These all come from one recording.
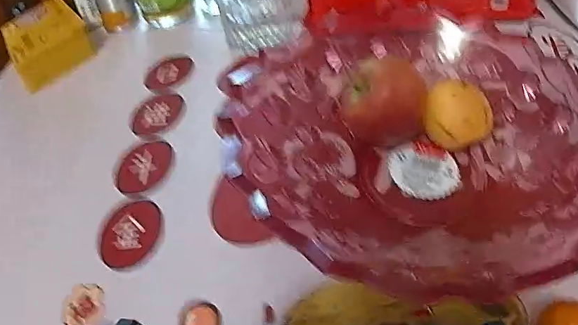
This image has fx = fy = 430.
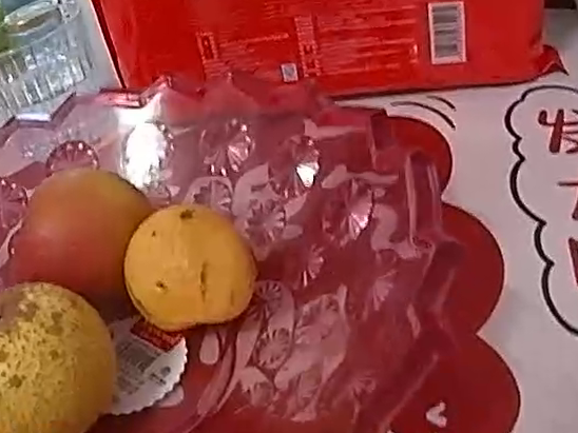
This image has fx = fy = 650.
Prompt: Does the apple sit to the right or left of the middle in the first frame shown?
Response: right

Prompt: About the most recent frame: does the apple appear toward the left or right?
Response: left

